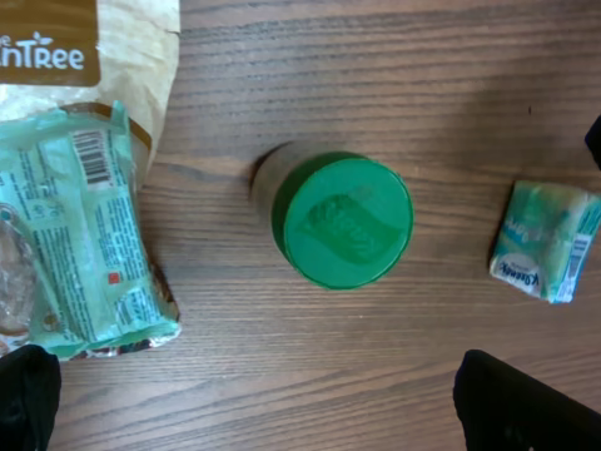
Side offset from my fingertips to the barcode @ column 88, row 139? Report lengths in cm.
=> left 7.4 cm
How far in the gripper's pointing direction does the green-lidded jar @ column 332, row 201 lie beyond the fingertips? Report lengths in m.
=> approximately 0.103 m
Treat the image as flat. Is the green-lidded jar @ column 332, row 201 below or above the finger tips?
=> above
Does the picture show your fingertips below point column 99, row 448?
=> no
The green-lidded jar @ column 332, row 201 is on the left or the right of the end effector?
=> right
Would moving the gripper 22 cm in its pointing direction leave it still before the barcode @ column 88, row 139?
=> no
